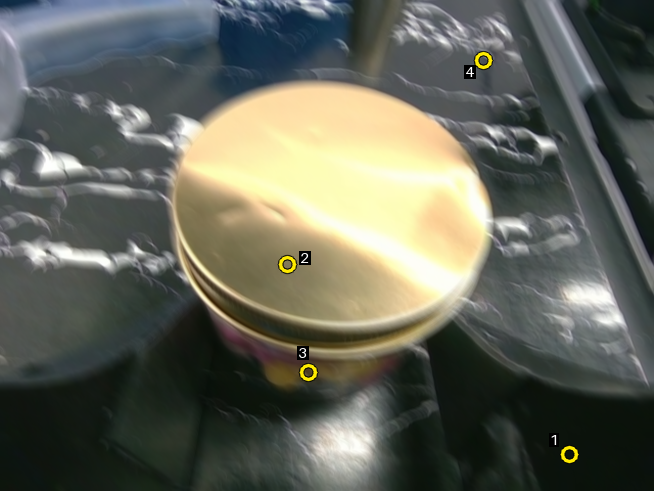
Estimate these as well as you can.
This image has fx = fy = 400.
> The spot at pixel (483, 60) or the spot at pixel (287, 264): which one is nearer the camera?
The spot at pixel (287, 264).
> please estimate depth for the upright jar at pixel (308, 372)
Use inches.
4.1 inches.
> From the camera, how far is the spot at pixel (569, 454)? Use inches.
2.4 inches.
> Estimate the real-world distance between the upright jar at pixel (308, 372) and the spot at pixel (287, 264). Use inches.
1.4 inches.
